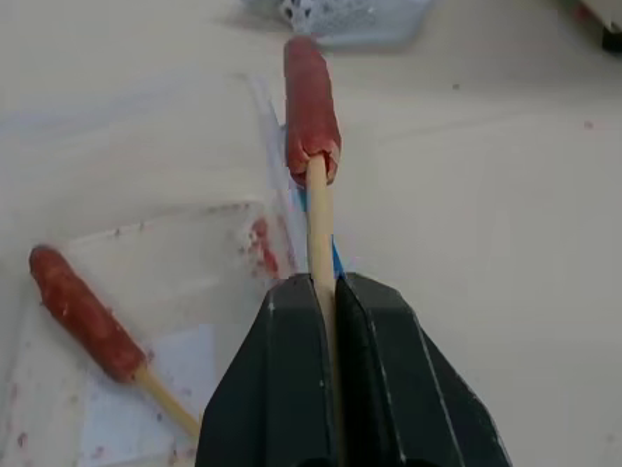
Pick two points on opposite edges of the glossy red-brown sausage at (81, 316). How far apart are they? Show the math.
Physical size ≈ 1.6 cm
Endpoints: (66, 330), (99, 301)
Size in the image = √((99 − 66)² + (330 − 301)²) = 44 px
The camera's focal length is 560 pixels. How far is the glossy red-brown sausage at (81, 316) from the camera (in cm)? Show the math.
Distance = focal length × physical size ÷ size in the image = 560 × 1.6 ÷ 44 = 20.4 cm
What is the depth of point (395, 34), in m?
0.325
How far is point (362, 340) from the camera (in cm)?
7.4
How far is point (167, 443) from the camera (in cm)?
18.6
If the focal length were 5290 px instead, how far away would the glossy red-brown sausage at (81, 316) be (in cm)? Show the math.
Distance = focal length × physical size ÷ size in the image = 5290 × 1.6 ÷ 44 = 192.4 cm
